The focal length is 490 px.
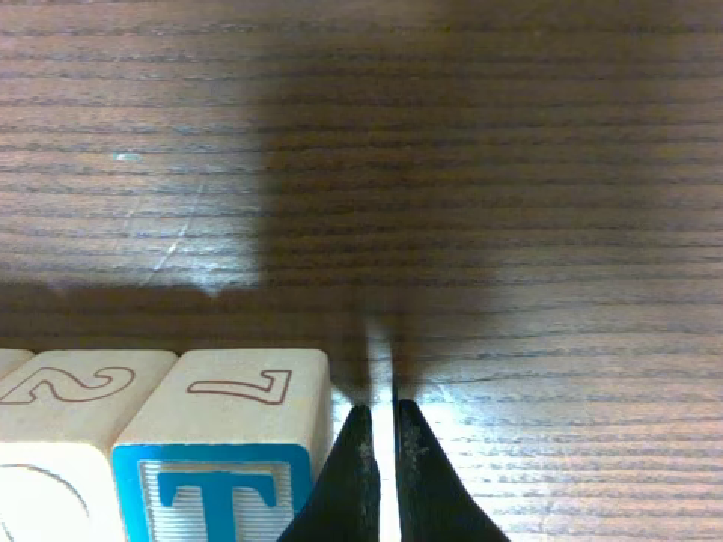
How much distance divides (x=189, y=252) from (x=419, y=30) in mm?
58

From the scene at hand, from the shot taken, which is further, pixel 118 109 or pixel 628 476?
pixel 628 476

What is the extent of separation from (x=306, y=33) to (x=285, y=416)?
6.3cm

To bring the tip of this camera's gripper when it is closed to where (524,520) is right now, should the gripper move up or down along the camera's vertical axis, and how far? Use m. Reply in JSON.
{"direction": "down", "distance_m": 0.023}

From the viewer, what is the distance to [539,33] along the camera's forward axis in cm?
8.1

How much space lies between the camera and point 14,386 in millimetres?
87

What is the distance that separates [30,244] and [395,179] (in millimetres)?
71

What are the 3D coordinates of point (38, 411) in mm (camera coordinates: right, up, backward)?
(-52, -23, -79)

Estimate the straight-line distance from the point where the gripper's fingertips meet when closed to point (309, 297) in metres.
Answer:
0.032

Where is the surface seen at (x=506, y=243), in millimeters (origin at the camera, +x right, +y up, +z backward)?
(28, 5, -92)

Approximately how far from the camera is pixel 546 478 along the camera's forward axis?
0.352 feet

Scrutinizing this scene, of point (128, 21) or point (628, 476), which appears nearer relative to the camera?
point (128, 21)

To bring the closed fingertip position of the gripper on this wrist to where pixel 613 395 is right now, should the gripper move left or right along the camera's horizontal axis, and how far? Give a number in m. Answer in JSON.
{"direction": "right", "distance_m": 0.051}

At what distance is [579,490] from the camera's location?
108 mm

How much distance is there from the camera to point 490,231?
0.091 metres

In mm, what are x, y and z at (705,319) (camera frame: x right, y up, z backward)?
(69, -10, -95)

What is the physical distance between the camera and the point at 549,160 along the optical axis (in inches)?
3.42

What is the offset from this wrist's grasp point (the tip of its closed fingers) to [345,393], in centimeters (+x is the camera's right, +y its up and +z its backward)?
(-0.5, 0.9, -0.8)

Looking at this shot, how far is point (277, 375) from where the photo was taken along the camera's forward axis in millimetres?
88

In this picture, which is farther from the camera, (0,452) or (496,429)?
(496,429)

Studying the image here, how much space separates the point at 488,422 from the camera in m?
0.103

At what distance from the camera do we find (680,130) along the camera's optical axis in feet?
0.277

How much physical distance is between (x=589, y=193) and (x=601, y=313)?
0.024m

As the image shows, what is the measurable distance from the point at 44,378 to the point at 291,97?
6.7cm
